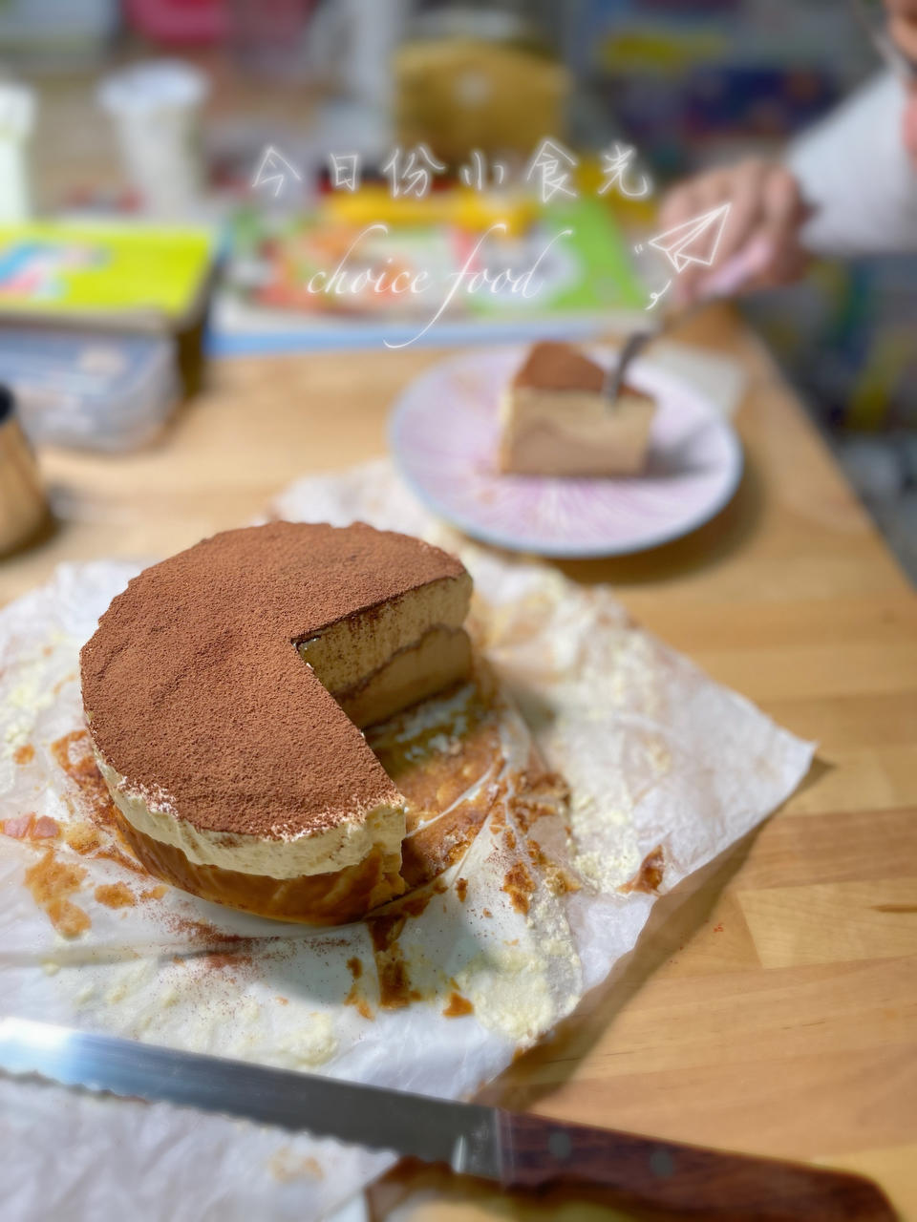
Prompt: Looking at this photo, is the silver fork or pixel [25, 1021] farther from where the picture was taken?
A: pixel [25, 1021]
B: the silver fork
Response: B

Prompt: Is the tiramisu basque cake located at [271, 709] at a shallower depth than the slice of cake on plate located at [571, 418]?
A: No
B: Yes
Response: B

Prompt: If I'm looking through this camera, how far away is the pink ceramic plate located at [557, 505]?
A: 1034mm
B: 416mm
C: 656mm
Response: C

